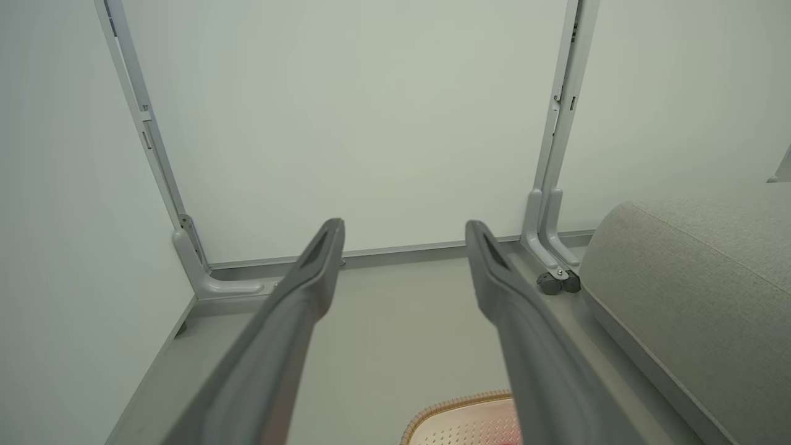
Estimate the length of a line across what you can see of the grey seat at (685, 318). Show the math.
True size ≈ 38.3 cm
Edge pixels: (685, 198), (685, 419)
Apparent size = 419 − 198 = 221 px
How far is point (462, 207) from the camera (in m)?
0.872
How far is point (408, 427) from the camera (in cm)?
39.3
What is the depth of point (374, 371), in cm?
63.0
